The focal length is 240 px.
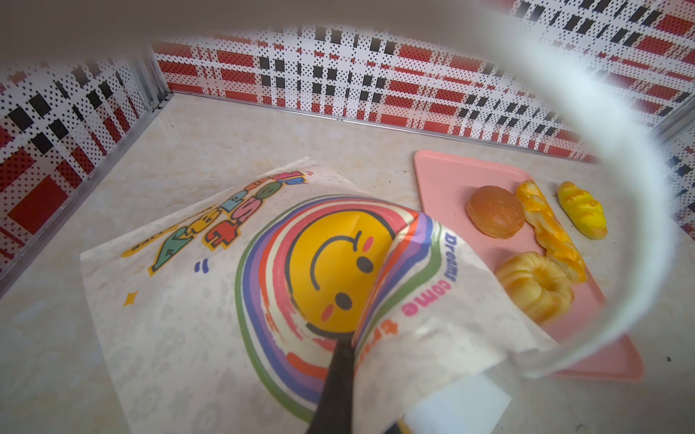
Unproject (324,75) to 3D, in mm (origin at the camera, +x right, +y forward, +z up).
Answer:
(-60, 535, 285)

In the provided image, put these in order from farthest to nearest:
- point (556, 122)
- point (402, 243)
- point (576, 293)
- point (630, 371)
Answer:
point (556, 122) → point (576, 293) → point (630, 371) → point (402, 243)

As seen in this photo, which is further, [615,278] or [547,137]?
[547,137]

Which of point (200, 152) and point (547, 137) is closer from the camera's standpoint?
point (200, 152)

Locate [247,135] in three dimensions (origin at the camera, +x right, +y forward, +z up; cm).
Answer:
(-19.8, 46.3, 14.0)

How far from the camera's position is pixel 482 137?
656 millimetres

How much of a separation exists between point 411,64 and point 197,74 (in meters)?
0.46

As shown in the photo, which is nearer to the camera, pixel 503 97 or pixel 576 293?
pixel 576 293

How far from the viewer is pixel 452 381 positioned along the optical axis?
0.231 feet

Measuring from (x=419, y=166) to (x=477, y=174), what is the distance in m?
0.13

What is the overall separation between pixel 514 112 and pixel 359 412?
74.6 centimetres

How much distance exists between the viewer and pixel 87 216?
31.3cm

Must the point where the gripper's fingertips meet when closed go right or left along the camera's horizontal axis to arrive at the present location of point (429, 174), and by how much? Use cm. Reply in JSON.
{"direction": "right", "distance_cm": 15.4}

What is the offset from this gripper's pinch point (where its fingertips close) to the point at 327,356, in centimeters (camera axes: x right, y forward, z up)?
(-1.1, 2.3, -1.3)

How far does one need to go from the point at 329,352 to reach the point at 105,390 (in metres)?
0.25

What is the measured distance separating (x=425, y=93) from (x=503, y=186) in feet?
0.86

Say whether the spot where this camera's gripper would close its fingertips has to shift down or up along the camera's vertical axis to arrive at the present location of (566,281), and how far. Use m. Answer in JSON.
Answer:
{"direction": "down", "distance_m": 0.034}

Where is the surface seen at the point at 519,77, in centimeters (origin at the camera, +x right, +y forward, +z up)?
(37.9, 55.3, 29.1)

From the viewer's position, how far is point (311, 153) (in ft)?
1.52

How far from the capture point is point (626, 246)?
0.47m

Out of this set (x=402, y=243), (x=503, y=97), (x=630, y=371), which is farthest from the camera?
(x=503, y=97)

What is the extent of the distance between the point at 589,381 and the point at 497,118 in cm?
53.9

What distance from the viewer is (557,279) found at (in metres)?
0.33

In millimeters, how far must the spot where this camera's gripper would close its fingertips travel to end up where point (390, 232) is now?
60

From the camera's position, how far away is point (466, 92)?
571mm

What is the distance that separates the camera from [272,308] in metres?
0.13

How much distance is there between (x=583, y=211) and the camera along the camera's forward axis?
469 millimetres
